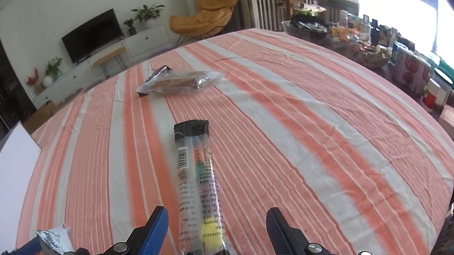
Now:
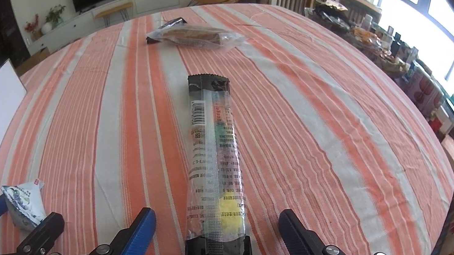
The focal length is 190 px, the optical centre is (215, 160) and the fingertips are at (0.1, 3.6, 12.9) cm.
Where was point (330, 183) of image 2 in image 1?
[303, 195]
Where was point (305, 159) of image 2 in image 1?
[277, 179]
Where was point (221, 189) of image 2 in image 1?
[201, 216]
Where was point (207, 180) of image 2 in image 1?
[191, 211]
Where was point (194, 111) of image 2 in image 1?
[179, 156]
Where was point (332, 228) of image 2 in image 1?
[308, 235]
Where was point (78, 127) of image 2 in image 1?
[93, 178]
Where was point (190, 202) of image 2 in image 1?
[181, 229]
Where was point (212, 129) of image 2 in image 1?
[193, 170]
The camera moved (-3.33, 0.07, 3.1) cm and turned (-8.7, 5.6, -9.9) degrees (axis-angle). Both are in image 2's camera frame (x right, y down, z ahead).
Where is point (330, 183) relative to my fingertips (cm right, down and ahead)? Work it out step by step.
In image 1: (303, 195)
Lens distortion: too large to triangulate
Depth ≈ 12.8 cm
Right of the camera ≈ 9.0 cm
Down from the camera ≈ 1.8 cm
From the fingertips = (right, down, depth) − fingertips = (9.0, 1.8, 12.8) − (0.1, 3.6, 12.9) = (8.9, -1.8, -0.1) cm
Between the fingers? no
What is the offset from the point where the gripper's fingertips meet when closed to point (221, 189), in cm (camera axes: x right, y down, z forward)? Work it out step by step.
In image 1: (201, 216)
Lens distortion: small
Corrected for the turn = (201, 216) rotated by (8.7, -5.6, 9.9) degrees = (176, 182)
Disparity in x = 176 − 221 = -45 px
Pixels from centre = 176 − 215 = -39 px
Depth = (focal length × move right − pixels from centre × move ahead) / disparity = (190 × (-3.33) − (-39) × 3.1) / (-45) = (-632.7 − (-120.9)) / (-45) = -511.8 / (-45) = 11.4 cm
Right of the camera = (x − centre x) × depth / focal length = (221 − 215) × 11.4 / 190 = 0.4 cm
Down from the camera = (y − centre y) × depth / focal length = (189 − 160) × 11.4 / 190 = 1.7 cm
From the fingertips = (right, down, depth) − fingertips = (0.4, 1.7, 11.4) − (0.1, 3.6, 12.9) = (0.3, -1.9, -1.5) cm
Between the fingers? no
